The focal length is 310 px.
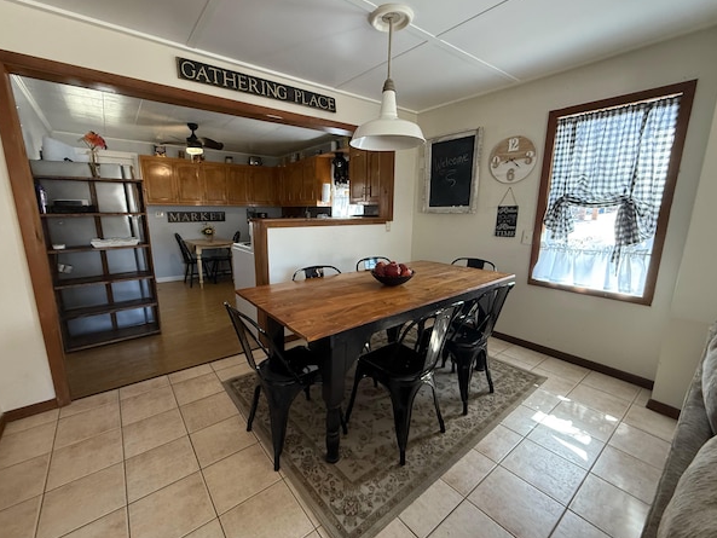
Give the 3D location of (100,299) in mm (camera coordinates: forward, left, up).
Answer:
(3225, 2742, -323)

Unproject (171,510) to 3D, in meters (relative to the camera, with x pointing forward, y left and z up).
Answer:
(1.37, 0.85, -1.10)

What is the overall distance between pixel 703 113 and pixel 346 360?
277 cm

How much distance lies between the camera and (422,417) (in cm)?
203

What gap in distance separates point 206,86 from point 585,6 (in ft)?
8.27

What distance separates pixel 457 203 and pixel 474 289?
5.28 feet

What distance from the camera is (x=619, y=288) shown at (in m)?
2.52

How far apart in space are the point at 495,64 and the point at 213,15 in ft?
6.89

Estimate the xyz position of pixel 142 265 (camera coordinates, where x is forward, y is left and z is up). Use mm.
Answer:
(3413, 2428, 39)

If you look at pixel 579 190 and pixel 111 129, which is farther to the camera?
pixel 111 129

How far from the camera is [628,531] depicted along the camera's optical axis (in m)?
1.33

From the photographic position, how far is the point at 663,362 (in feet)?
6.94

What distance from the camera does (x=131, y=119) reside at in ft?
13.5

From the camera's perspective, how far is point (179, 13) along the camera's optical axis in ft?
6.06

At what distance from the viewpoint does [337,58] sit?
243 centimetres

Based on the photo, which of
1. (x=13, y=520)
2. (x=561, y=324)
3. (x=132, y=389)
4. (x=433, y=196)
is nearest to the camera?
(x=13, y=520)

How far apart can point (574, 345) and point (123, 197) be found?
461 centimetres

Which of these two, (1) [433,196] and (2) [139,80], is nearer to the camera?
(2) [139,80]

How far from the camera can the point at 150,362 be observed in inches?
107

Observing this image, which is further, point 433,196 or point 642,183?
point 433,196

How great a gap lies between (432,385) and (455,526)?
24.2 inches

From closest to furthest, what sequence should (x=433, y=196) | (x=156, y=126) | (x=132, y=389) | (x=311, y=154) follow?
(x=132, y=389) < (x=433, y=196) < (x=156, y=126) < (x=311, y=154)

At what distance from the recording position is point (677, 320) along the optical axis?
203 cm
